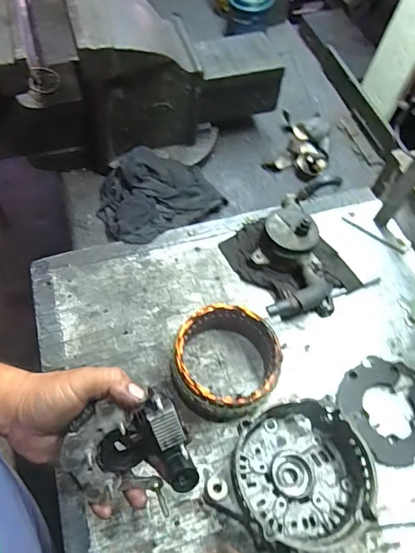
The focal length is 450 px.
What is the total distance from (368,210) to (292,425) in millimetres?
383

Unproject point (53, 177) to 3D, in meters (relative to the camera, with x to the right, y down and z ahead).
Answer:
(-0.614, -0.396, 1.706)

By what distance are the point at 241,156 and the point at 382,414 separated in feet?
1.658

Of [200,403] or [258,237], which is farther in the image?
[258,237]

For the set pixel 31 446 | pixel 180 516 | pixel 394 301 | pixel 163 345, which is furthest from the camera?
pixel 394 301

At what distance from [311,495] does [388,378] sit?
7.45 inches

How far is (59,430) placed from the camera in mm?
407

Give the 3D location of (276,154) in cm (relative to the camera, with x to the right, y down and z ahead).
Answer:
(12.8, -23.8, 88.5)

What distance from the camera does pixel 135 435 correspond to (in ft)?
1.392

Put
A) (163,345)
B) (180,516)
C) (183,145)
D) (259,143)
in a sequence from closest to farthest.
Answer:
(180,516) < (163,345) < (183,145) < (259,143)

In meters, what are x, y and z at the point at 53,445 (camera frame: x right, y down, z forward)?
(-0.144, 0.156, 0.409)

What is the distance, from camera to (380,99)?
1.000 m

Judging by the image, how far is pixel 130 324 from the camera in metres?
0.637

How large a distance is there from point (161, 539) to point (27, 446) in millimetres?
214

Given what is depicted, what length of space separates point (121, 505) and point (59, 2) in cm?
111.2

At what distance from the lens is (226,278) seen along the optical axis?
2.265 feet

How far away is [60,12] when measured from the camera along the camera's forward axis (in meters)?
1.030

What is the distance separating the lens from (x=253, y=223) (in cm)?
74.6

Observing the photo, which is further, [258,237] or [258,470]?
[258,237]

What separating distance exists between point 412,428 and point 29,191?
5.038 feet

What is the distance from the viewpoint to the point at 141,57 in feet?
1.979

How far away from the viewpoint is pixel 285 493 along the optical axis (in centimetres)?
53.6
